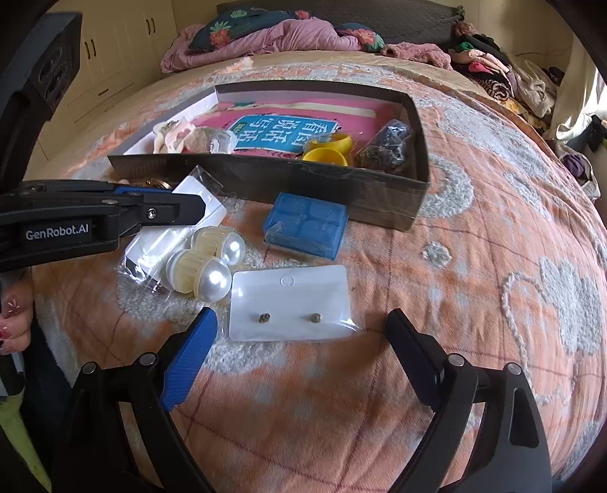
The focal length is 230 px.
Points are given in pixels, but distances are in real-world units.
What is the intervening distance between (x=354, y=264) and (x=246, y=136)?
0.601 ft

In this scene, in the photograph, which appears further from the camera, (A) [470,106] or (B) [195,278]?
(A) [470,106]

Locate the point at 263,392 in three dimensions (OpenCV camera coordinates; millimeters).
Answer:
(-18, 68, 95)

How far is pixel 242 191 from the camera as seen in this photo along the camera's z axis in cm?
16.0

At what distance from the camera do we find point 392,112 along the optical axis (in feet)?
0.835

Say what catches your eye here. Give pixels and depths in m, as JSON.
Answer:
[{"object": "bed", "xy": [474, 265], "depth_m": 0.118}, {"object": "blue case", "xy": [305, 229], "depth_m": 0.125}]

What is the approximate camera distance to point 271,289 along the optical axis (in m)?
0.126

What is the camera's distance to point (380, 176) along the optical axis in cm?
11.6

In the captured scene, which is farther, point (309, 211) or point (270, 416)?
point (309, 211)

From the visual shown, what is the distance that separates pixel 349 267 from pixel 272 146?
0.457 ft

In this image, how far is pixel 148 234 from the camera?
115 mm

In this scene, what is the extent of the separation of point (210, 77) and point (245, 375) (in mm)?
733

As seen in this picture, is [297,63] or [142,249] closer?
[142,249]

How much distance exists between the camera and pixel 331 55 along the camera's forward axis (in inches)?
31.95

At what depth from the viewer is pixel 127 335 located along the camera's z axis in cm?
10.9

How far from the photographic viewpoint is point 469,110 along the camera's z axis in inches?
13.30

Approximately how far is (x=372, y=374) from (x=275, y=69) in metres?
0.736

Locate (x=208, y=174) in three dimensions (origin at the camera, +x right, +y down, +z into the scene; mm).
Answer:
(-66, -53, 152)
